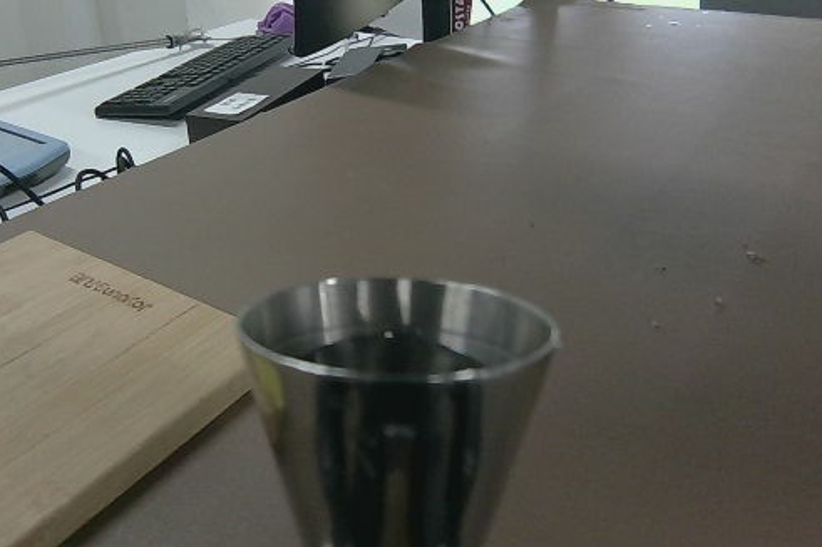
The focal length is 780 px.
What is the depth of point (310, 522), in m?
0.111
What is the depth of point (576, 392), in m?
0.395
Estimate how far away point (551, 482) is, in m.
0.342
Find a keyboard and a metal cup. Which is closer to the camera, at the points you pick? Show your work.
Keyboard: at (176, 91), depth ~ 118.0 cm
Metal cup: at (395, 387), depth ~ 9.3 cm
Compare the depths: 9.3 < 118.0
Answer: metal cup
